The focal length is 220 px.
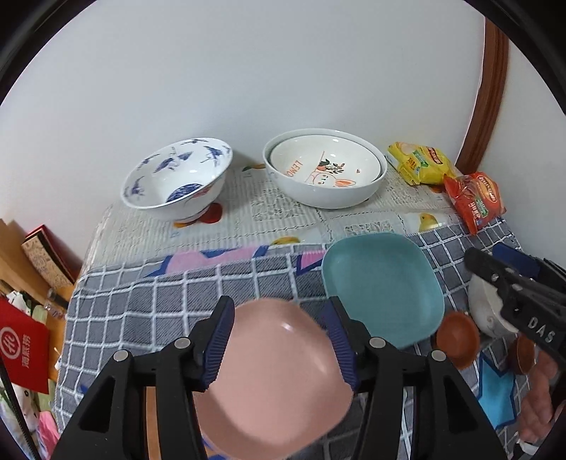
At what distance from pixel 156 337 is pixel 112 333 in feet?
0.223

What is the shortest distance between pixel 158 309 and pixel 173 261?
6.6 cm

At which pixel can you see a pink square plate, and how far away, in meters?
(272,375), 0.181 meters

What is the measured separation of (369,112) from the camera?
361 millimetres

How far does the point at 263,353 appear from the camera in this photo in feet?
0.631

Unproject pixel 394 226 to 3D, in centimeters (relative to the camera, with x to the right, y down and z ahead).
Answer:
(17.3, -3.0, 29.3)

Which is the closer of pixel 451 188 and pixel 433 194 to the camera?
pixel 451 188

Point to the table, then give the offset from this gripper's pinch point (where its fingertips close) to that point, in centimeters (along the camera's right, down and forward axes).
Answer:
[283,216], offset (0.6, -7.9, 18.8)

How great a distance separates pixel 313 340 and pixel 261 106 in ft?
1.208

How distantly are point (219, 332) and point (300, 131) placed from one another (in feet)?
1.249

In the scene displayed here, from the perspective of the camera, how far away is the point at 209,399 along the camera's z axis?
16.2 cm

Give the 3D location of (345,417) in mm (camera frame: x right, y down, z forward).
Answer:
(62, 160, 150)

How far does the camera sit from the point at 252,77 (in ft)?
0.926

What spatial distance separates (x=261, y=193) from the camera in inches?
14.03

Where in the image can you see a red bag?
[21,350]

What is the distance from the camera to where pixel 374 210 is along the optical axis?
32.0 cm

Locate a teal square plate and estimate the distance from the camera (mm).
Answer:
(382,287), 241 mm

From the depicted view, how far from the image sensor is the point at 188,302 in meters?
0.226

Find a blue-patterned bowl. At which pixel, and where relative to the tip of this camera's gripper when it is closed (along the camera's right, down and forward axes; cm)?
[177,180], offset (-18.4, -15.3, 21.9)

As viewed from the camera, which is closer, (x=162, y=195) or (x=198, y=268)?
(x=198, y=268)

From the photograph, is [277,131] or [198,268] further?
[277,131]

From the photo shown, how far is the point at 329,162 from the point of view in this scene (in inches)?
15.02
